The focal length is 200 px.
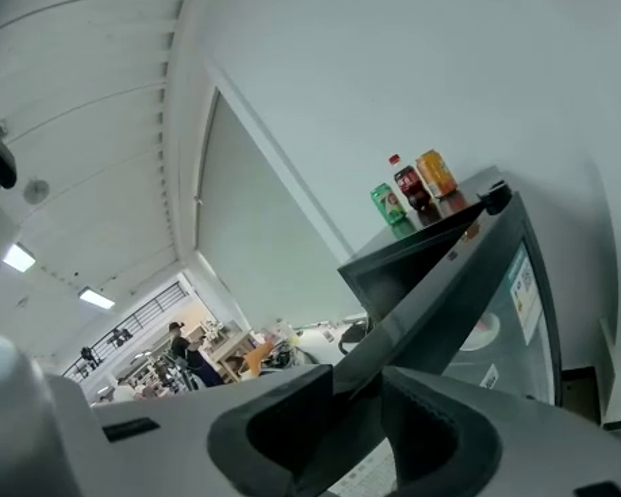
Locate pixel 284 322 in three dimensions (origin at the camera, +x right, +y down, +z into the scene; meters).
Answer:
(-0.347, 0.934, 2.532)

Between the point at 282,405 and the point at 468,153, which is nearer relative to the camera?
the point at 282,405

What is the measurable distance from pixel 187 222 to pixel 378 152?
125.51 inches

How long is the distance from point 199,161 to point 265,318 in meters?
2.184

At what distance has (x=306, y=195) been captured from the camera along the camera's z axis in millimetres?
974

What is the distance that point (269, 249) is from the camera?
1.817 metres

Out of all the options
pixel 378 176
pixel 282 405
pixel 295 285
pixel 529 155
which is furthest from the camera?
pixel 295 285

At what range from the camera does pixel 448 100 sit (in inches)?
16.41

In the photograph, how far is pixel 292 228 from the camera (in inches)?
56.98

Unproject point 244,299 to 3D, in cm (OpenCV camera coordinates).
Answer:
(-105.0, 78.2, 316.5)

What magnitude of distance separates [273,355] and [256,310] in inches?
41.57

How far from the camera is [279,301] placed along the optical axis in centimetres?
225.1

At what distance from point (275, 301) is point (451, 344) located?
7.663 ft

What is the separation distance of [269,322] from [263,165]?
2281mm

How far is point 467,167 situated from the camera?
0.466 metres

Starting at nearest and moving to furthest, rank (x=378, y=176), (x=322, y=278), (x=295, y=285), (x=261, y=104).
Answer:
(x=378, y=176) → (x=261, y=104) → (x=322, y=278) → (x=295, y=285)

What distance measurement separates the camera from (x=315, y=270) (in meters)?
1.503

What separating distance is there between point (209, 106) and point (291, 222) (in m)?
1.200

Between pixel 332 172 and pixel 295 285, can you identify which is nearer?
pixel 332 172

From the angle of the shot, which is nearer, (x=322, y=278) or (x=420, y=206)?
(x=420, y=206)

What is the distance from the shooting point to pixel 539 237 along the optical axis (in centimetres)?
37.1

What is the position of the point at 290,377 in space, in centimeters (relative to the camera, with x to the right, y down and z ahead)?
(-1.1, 5.7, 8.3)

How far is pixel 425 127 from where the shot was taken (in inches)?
19.77
